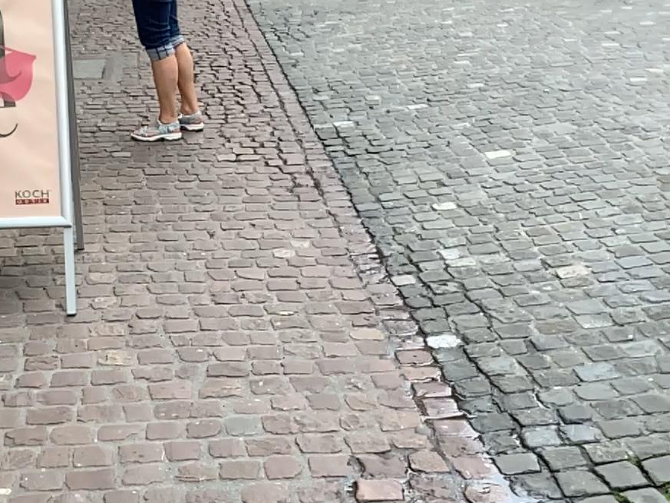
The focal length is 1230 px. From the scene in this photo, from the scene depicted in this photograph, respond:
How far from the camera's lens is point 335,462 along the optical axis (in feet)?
9.57

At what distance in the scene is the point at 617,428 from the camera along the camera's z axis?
3071mm

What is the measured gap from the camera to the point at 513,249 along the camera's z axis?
14.2 feet

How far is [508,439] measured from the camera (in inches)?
120

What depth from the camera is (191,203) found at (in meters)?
4.88

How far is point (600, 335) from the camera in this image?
359cm

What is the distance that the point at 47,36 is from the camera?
12.0 ft

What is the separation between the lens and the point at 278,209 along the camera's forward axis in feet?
15.9

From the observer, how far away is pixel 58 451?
2914mm
